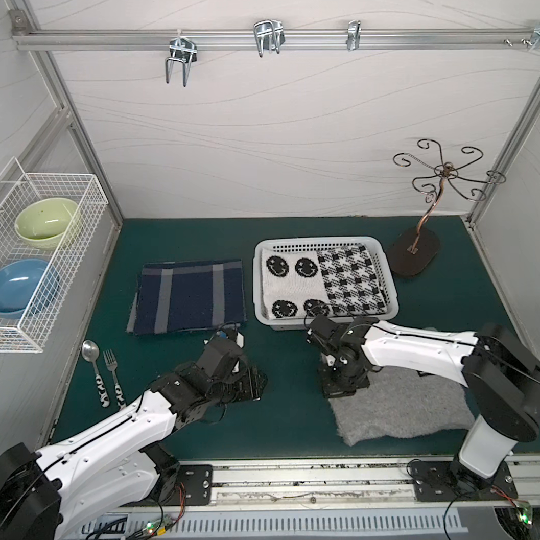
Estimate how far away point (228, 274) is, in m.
1.062
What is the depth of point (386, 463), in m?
0.788
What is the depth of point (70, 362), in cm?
97.2
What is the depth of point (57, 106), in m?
0.922
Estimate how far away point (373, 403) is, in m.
0.821
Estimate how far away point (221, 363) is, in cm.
63.6
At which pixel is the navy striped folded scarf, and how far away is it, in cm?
(169, 296), 101.3 cm
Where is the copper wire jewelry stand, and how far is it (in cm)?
(413, 252), 112.4 cm
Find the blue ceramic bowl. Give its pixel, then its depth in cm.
(15, 288), 66.9 cm
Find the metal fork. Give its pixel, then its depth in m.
(110, 361), 0.919 m
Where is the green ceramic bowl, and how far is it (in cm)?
(43, 223), 74.6 cm
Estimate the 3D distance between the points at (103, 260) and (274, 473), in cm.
80.6
